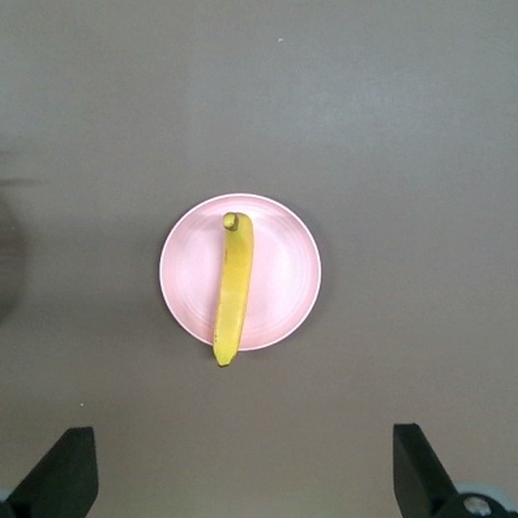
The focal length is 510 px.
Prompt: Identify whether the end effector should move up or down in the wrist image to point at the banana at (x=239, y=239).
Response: up

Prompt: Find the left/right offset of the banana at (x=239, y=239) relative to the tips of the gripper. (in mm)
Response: 30 to the left

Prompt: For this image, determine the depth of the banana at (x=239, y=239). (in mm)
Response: 583

